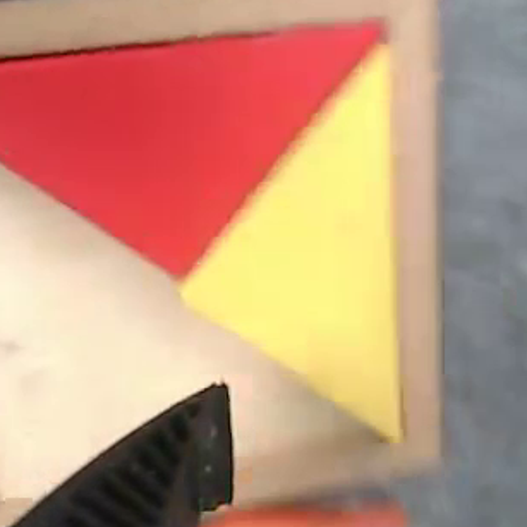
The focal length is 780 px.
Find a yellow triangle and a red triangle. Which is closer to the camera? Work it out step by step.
Yellow triangle: at (297, 275), depth ≈ 18.3 cm
Red triangle: at (151, 138), depth ≈ 16.2 cm
Compare the depths: 16.2 < 18.3
Closer to the camera: red triangle
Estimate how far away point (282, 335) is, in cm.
18.7
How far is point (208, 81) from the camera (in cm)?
16.1
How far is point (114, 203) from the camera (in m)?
0.165
